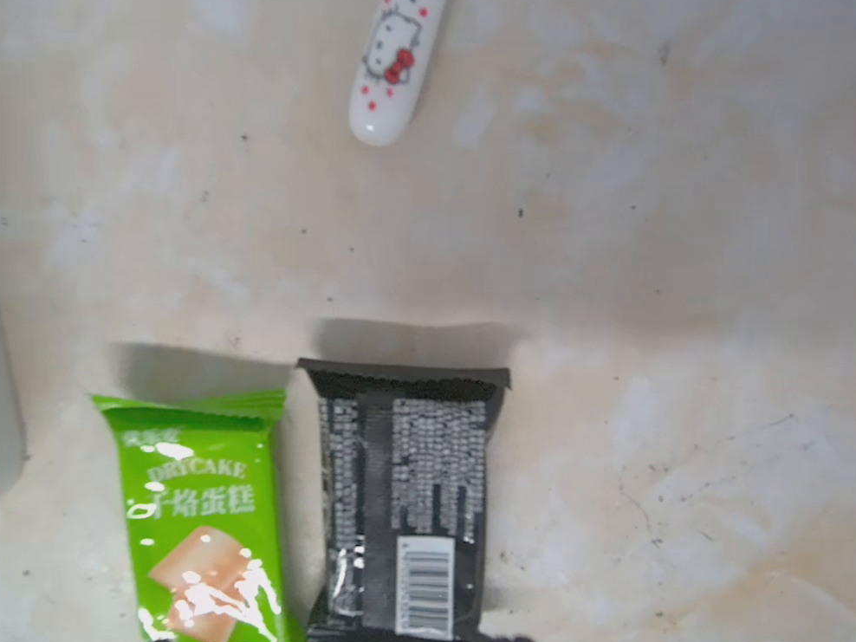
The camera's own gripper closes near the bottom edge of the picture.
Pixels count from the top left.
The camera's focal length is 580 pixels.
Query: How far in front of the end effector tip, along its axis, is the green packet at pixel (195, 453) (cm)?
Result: Approx. 6 cm
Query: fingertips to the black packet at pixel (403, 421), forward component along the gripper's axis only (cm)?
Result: Approx. 6 cm
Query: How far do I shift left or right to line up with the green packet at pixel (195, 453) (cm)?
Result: Left by 4 cm
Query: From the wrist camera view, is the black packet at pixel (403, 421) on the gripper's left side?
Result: No
